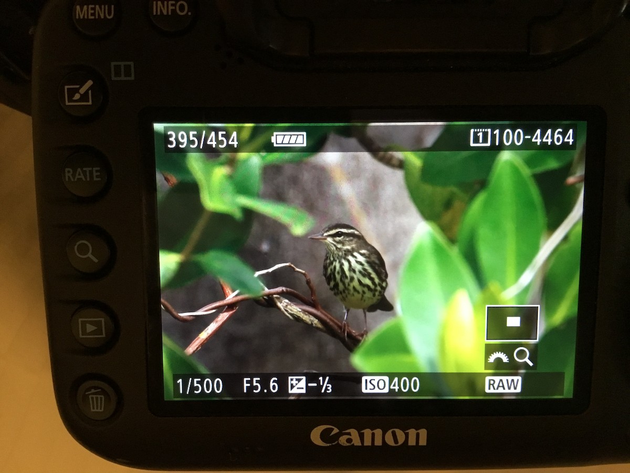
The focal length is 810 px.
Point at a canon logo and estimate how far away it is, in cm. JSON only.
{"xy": [367, 436], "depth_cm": 12.1}
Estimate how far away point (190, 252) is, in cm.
11.7
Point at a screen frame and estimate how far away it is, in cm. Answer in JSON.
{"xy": [359, 402], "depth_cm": 12.1}
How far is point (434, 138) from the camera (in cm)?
11.6
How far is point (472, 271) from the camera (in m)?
0.117
